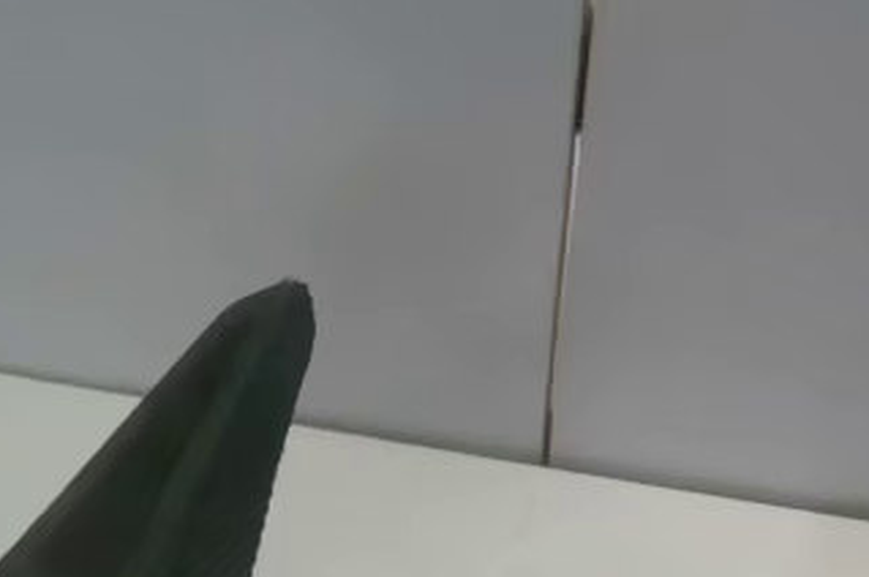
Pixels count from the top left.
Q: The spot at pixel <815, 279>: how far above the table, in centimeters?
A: 12.2 centimetres.
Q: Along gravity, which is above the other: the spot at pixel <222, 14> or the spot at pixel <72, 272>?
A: The spot at pixel <222, 14>.
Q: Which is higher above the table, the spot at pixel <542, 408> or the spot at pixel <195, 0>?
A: The spot at pixel <195, 0>.
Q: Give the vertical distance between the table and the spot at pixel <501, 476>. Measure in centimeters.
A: 0.0 centimetres.
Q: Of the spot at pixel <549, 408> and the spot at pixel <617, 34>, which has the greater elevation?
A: The spot at pixel <617, 34>.
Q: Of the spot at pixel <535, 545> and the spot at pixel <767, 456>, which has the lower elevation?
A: The spot at pixel <535, 545>.
